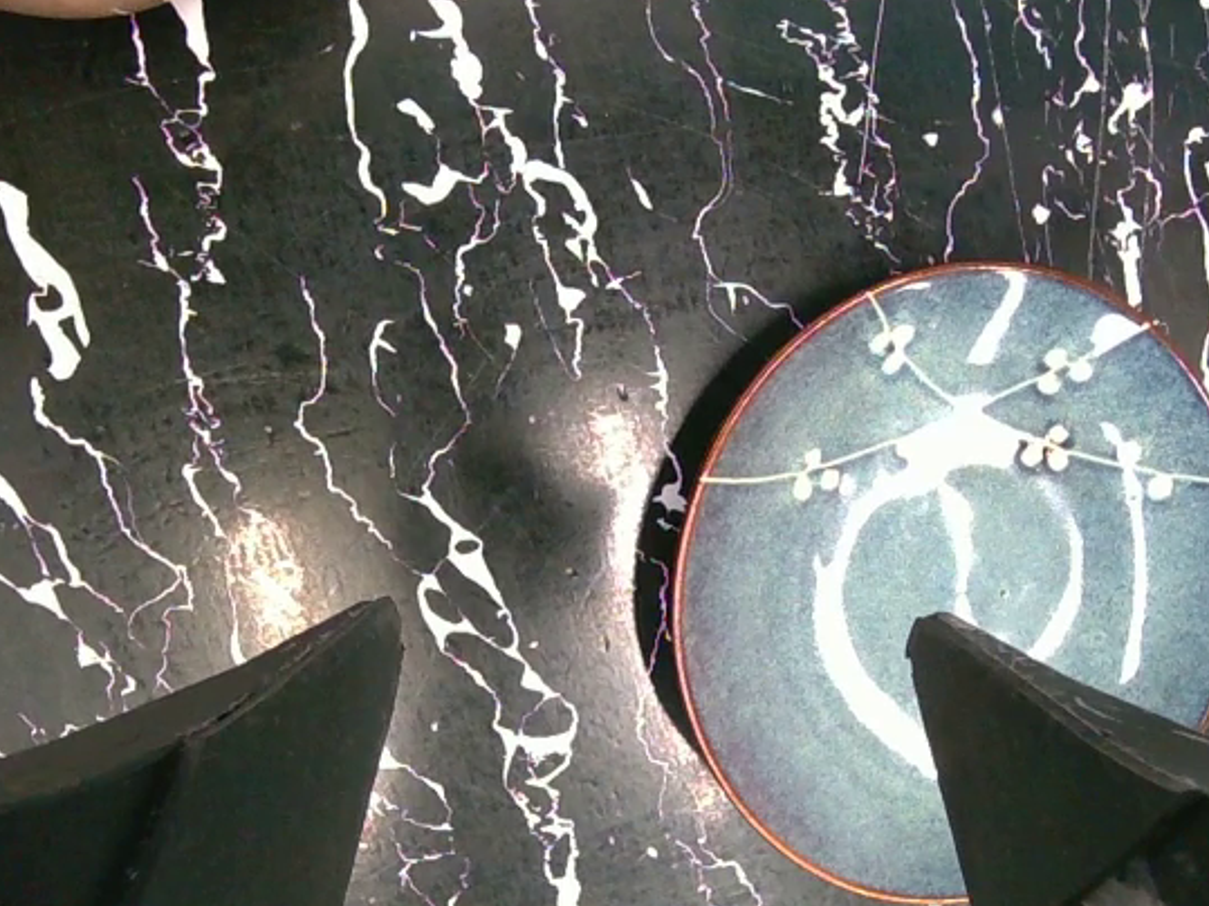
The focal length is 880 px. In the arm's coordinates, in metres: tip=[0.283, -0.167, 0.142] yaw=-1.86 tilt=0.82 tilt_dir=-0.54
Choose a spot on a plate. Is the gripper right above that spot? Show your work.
Plate: at (985, 447)
Spot straight below the gripper: (557, 541)
Offset right in the picture ≈ 0.145 m
Offset up in the picture ≈ 0.033 m
Picture right, in the arm's axes = (cos(yaw), sin(yaw)) = (cos(-1.86), sin(-1.86)) = (-0.285, -0.958)
Picture up, in the arm's axes = (-sin(yaw), cos(yaw)) = (0.958, -0.285)
Move = offset right · picture right + offset up · picture up = 0.145 · (-0.285, -0.958) + 0.033 · (0.958, -0.285) = (-0.010, -0.148) m
New position = tip + move = (0.283, -0.167) + (-0.010, -0.148) = (0.273, -0.315) m
Distance to move = √((-0.010)² + (-0.148)²) = 0.148 m
Lined up (within 0.02 m)? 0.148 ≥ 0.02, so no
